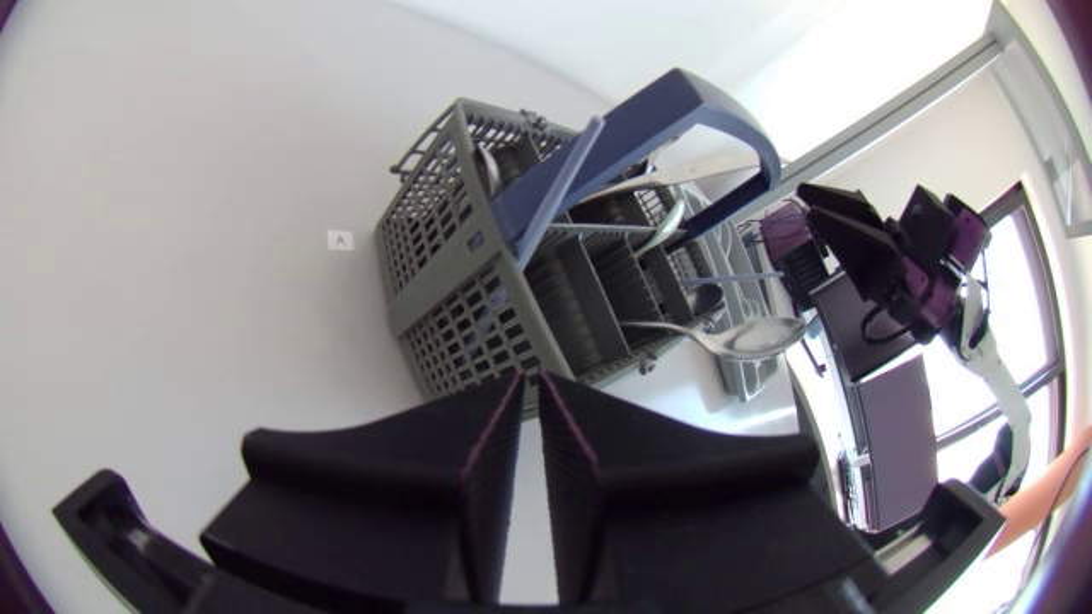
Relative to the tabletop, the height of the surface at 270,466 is 16 centimeters.
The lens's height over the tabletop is 21 centimeters.
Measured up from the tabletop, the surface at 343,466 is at 17 centimeters.
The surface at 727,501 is 19 centimeters above the tabletop.
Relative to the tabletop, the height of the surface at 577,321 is 7 centimeters.
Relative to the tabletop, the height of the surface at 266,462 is 16 centimeters.
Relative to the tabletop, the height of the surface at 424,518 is 17 centimeters.
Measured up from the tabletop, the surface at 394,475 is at 17 centimeters.
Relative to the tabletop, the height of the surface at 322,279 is 0 centimeters.
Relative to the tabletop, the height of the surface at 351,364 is 0 centimeters.
